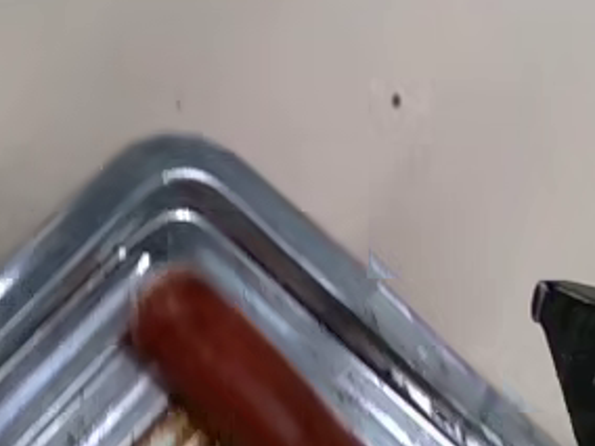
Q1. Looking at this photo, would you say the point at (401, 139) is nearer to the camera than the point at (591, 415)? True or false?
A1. False

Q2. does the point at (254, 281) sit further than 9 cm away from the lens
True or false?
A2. True

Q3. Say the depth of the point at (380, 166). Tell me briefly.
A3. From where the picture was taken, the point at (380, 166) is about 20.3 cm away.

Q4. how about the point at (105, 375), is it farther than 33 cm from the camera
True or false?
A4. False

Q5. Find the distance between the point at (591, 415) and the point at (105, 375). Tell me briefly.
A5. Measured point to point, the point at (591, 415) and the point at (105, 375) are 9.2 cm apart.

